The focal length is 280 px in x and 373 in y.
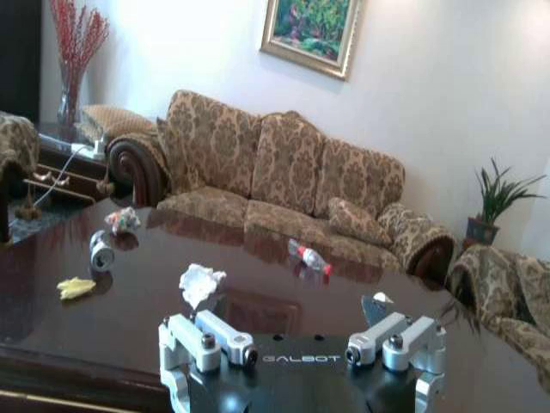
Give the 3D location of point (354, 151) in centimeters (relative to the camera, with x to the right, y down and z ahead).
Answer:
(65.3, -37.8, 237.9)

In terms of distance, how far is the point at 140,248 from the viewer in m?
0.934

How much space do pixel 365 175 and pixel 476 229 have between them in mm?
1195

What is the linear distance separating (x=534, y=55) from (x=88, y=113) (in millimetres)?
3873

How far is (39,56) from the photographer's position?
2.302 m

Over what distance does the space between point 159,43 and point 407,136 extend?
2338 millimetres

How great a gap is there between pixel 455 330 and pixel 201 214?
4.392 ft

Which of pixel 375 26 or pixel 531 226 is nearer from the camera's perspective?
pixel 375 26

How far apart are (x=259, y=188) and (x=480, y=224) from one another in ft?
6.752

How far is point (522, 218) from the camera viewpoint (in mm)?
2881

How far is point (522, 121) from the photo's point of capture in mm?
2709

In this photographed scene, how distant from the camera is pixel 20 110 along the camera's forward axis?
7.159 feet

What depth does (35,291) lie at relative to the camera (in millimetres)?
636

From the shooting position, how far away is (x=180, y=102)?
7.223 ft

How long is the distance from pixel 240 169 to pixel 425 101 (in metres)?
1.816

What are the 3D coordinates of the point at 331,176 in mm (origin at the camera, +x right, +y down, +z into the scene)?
(447, -210, 2341)

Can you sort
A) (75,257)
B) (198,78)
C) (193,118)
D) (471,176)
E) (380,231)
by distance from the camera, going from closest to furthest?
1. (75,257)
2. (380,231)
3. (193,118)
4. (198,78)
5. (471,176)

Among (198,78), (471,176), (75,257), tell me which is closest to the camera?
(75,257)

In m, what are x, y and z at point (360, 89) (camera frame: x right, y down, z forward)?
(0.763, -0.832, 2.575)

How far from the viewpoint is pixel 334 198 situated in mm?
2320

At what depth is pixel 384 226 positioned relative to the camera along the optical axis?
223.1 cm

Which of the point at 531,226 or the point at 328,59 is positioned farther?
the point at 531,226

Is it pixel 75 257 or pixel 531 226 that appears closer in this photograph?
pixel 75 257
